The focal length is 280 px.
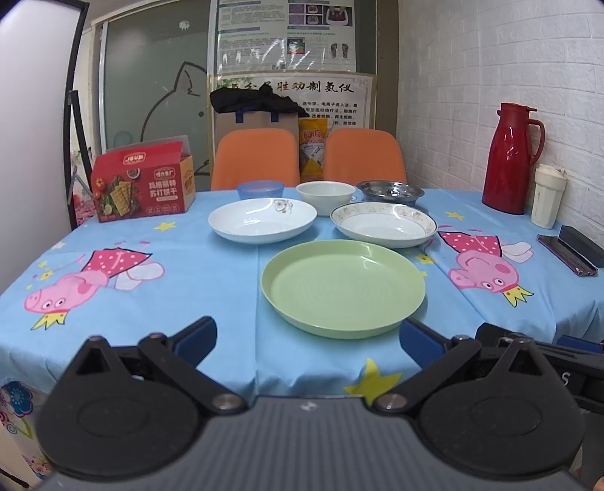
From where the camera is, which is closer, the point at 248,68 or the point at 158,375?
the point at 158,375

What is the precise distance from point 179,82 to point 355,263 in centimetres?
159.3

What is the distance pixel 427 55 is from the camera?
1.007 m

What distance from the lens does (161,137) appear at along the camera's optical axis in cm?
143.0

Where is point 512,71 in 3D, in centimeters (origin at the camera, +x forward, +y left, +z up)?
(55.5, -60.9, 54.5)

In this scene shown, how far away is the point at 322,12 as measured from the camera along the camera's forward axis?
1.161 m

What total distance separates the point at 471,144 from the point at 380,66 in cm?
84.4

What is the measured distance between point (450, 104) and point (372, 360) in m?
1.115

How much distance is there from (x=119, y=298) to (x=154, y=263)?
0.295 ft

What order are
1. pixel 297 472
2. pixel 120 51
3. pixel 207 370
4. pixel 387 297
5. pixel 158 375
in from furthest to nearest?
pixel 120 51
pixel 387 297
pixel 207 370
pixel 158 375
pixel 297 472

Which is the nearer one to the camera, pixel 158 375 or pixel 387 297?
pixel 158 375

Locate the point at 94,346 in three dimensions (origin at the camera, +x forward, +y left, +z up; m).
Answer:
(0.069, 0.073, -0.032)

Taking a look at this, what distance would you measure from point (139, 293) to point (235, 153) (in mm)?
897

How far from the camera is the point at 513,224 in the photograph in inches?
20.64

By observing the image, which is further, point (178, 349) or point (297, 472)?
point (178, 349)

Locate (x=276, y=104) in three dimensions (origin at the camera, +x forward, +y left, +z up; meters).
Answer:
(1.232, 0.173, 0.710)

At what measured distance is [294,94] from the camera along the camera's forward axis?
1.386 m

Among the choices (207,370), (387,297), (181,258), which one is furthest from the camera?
(181,258)

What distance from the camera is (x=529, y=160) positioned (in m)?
0.530

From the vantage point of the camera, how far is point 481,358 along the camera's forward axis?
7.8 centimetres

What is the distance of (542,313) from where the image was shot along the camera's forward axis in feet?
0.830

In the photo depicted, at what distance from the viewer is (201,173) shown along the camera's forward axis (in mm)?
1568

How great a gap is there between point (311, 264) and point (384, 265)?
9.3cm
